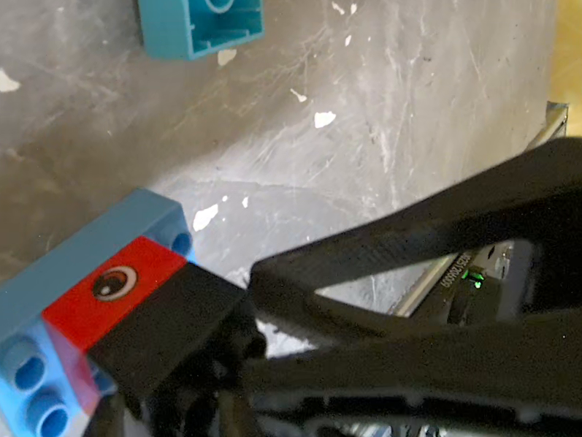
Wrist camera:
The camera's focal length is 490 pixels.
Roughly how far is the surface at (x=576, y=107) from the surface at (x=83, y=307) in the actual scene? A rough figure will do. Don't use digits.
sixty-three centimetres
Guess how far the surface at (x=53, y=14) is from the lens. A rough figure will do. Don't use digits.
eleven centimetres
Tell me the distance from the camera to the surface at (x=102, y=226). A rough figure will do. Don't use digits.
thirteen centimetres
